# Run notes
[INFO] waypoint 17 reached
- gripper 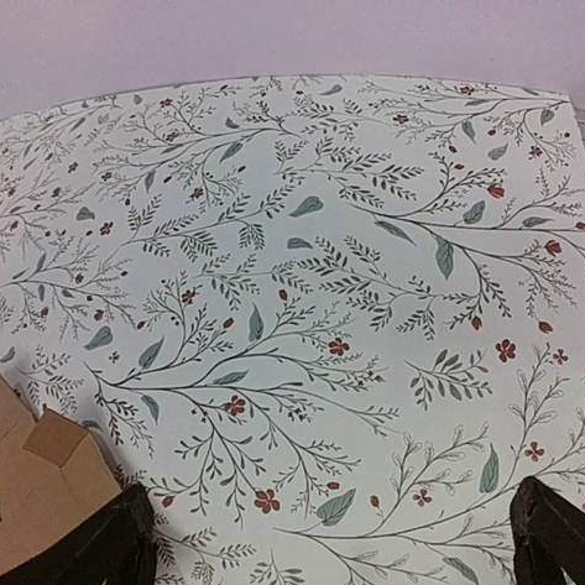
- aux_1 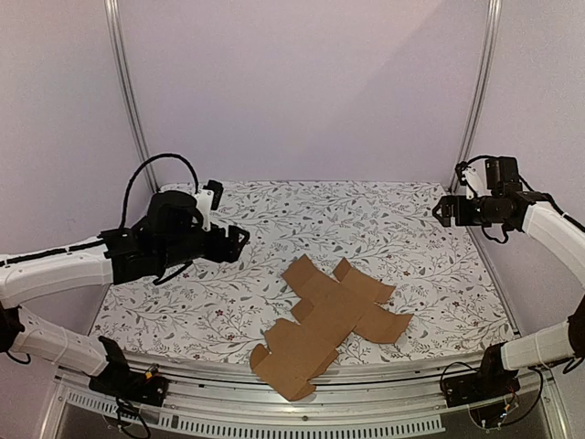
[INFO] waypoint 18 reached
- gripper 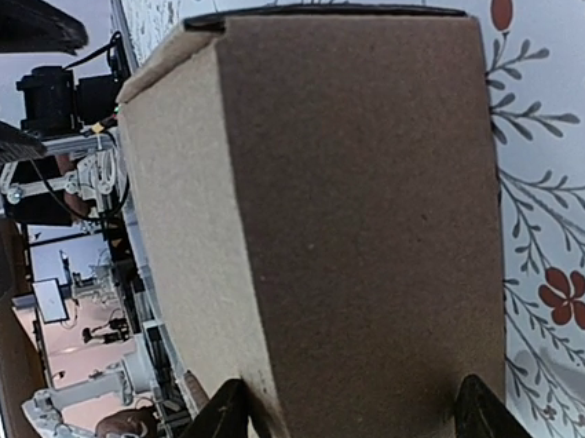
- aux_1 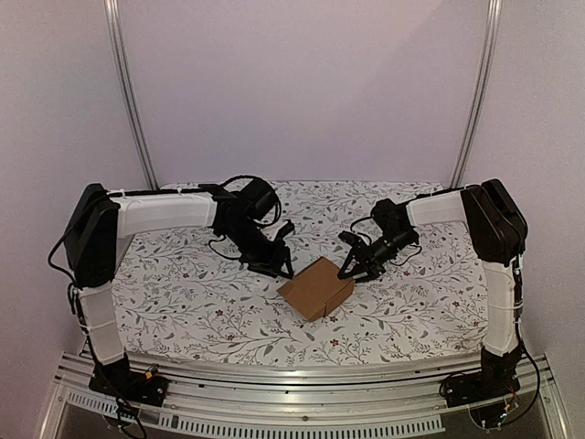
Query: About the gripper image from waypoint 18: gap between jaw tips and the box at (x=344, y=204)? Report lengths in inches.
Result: 1.9
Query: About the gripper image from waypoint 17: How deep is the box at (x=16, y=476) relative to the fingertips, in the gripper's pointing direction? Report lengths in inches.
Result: 5.3
